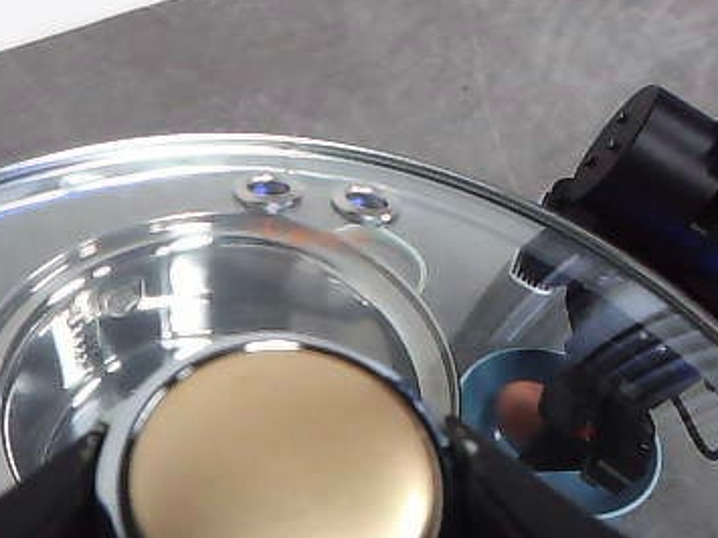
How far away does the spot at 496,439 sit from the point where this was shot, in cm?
20.3
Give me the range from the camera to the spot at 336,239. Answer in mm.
206
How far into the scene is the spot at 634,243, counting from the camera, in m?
0.423
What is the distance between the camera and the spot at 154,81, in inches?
32.9
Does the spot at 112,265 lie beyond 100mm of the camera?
Yes.
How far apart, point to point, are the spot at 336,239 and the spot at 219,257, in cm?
2.7
